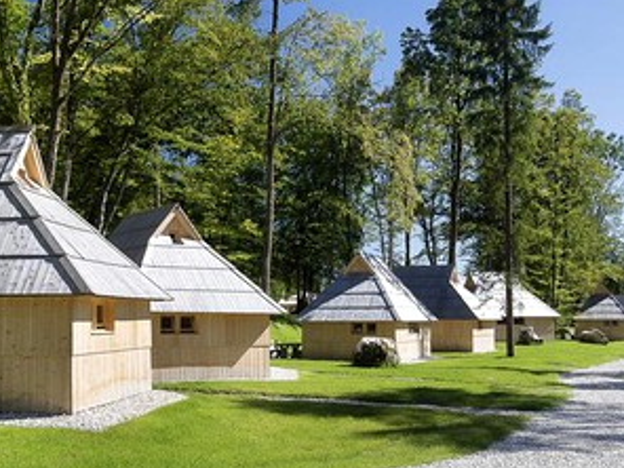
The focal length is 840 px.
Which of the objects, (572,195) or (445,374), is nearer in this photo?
(445,374)

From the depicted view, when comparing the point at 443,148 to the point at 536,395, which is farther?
the point at 443,148

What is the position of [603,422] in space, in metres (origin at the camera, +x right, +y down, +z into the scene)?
(5.72, 3.68, 17.36)

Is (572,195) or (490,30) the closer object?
(490,30)

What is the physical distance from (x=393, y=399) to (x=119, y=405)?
671cm

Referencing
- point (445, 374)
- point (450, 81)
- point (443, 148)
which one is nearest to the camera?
point (445, 374)

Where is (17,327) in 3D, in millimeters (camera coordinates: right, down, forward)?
(-5487, 1732, 15571)

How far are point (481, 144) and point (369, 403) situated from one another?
83.7ft

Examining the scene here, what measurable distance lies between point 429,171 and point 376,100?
11.9 m

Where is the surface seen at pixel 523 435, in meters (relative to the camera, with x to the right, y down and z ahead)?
(3.67, 3.48, 15.32)

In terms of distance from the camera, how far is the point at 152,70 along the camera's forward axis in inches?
1229

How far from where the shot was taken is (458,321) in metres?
43.5

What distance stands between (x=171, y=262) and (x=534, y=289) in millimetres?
43827

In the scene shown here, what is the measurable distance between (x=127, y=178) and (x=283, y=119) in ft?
31.0

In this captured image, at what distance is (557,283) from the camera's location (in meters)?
63.9

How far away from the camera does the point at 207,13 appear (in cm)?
2847

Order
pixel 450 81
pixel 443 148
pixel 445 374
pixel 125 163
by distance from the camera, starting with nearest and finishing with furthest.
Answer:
pixel 445 374
pixel 125 163
pixel 450 81
pixel 443 148

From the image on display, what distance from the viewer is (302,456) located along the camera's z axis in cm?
1279

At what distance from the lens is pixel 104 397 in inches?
681

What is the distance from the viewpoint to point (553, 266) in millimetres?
62675

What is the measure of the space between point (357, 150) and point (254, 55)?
23.7 meters

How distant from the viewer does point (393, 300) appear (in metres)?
35.6

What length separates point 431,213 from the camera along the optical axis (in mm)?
59700
